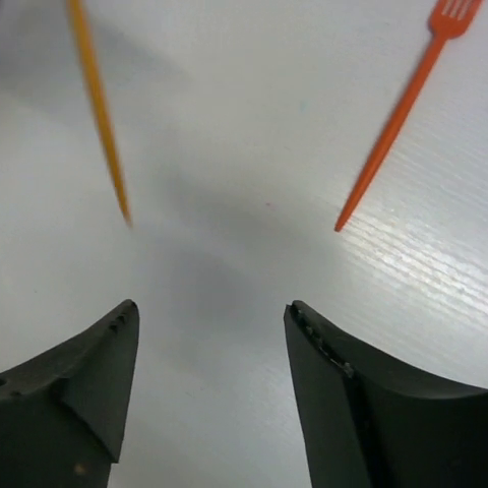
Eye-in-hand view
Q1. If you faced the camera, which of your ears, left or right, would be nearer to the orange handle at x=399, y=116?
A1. left

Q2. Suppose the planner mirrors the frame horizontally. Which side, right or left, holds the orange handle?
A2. left

